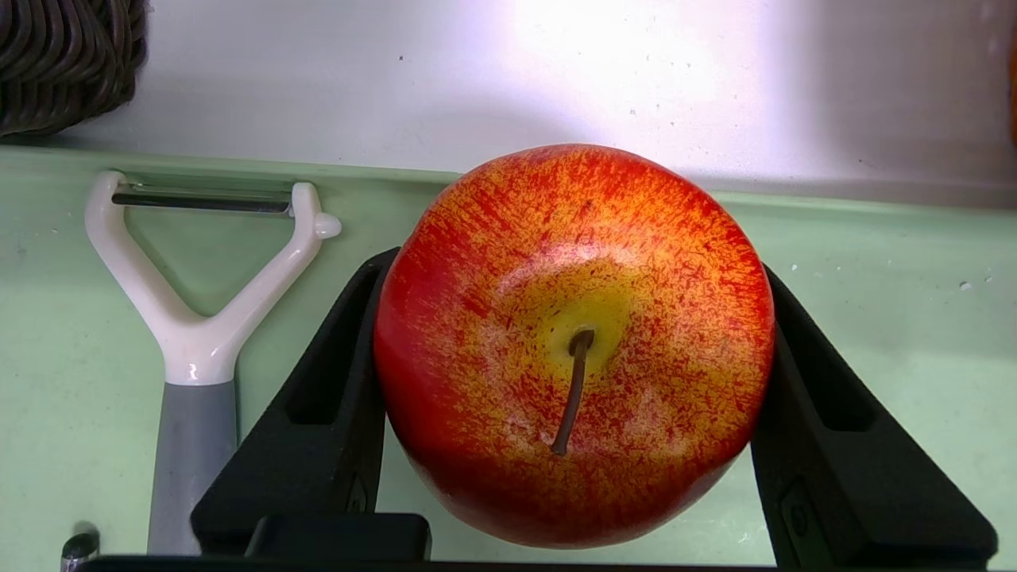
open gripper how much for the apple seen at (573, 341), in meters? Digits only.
0.070
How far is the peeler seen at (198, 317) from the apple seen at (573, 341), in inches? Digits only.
4.9
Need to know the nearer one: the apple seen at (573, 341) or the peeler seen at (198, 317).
apple
